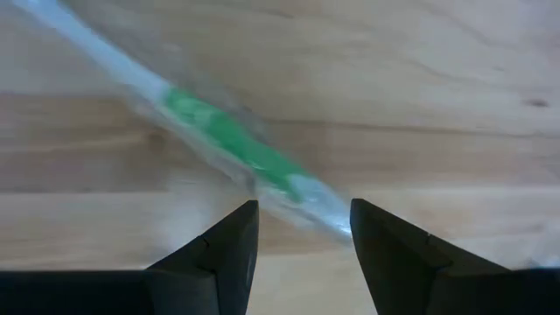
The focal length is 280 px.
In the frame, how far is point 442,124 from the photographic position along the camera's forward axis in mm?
117

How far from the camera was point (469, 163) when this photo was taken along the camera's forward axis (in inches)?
5.42

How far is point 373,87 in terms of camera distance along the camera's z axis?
0.10m

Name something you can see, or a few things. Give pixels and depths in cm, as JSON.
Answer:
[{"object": "wrapped green-handled toothbrush", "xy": [236, 150], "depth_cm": 10.0}]

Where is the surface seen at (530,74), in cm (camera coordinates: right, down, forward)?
(10.0, -3.4, 11.3)

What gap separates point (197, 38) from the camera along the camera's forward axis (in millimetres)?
76

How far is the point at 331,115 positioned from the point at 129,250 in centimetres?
9.8

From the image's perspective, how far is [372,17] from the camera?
0.275 ft

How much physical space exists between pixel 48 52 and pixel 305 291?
168mm

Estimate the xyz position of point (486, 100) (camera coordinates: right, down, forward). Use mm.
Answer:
(84, -25, 115)

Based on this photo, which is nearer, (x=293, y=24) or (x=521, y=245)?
(x=293, y=24)

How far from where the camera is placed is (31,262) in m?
0.11

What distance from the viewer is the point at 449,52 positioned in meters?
0.10

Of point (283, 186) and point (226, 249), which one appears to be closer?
point (226, 249)

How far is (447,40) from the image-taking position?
94 millimetres

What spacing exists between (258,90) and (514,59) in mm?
98

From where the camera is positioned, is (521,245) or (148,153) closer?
(148,153)
